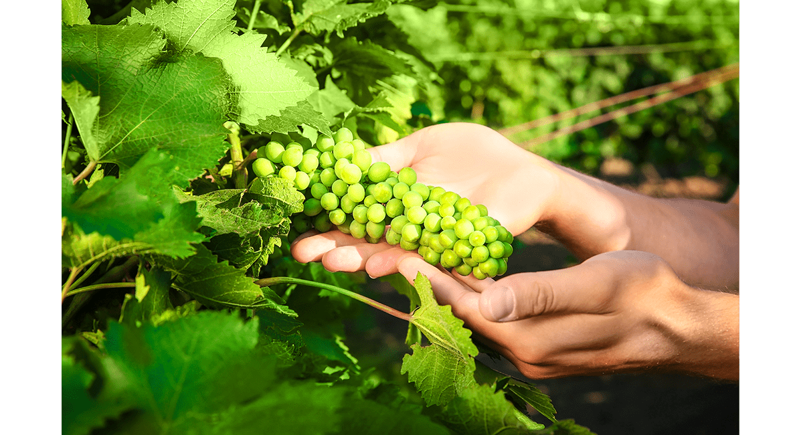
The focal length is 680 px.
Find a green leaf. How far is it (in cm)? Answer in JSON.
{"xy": [147, 97], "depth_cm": 33.3}
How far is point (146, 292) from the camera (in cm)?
30.0
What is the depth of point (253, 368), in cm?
27.6
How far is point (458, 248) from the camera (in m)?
0.419
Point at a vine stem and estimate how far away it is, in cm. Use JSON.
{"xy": [337, 290], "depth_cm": 37.6}
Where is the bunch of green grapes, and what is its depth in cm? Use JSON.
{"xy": [385, 205], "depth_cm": 44.0}
